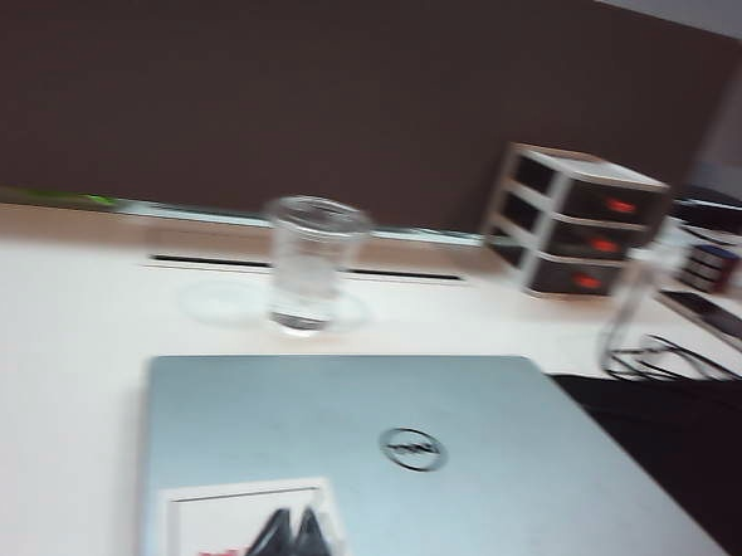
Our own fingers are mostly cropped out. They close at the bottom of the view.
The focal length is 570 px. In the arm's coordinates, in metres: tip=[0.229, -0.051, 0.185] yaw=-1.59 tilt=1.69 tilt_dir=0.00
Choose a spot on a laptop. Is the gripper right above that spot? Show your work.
Laptop: at (481, 489)
Where the gripper would land: below the picture
Offset right in the picture: about 0.111 m
Offset up in the picture: about 0.203 m
Picture right, in the arm's axes = (cos(yaw), sin(yaw)) = (cos(-1.59), sin(-1.59)) = (-0.019, -1.000)
Picture up, in the arm's axes = (-sin(yaw), cos(yaw)) = (1.000, -0.019)
Move = offset right * picture right + offset up * picture up = 0.111 * (-0.019, -1.000) + 0.203 * (1.000, -0.019) = (0.201, -0.115) m
Target = tip + move = (0.229, -0.051) + (0.201, -0.115) = (0.430, -0.166) m
Distance to move = sqrt(0.201^2 + (-0.115)^2) = 0.232 m
Lined up (within 0.02 m)? 0.232 >= 0.02, so no
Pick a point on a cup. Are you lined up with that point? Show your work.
Cup: at (318, 233)
Where the gripper would land: below the picture
Offset right in the picture: about -0.012 m
Offset up in the picture: about 0.372 m
Picture right, in the arm's axes = (cos(yaw), sin(yaw)) = (cos(-1.59), sin(-1.59)) = (-0.019, -1.000)
Picture up, in the arm's axes = (-sin(yaw), cos(yaw)) = (1.000, -0.019)
Move = offset right * picture right + offset up * picture up = -0.012 * (-0.019, -1.000) + 0.372 * (1.000, -0.019) = (0.372, 0.005) m
Target = tip + move = (0.229, -0.051) + (0.372, 0.005) = (0.601, -0.046) m
Distance to move = sqrt(0.372^2 + 0.005^2) = 0.372 m
Lined up (within 0.02 m)? 0.372 >= 0.02, so no
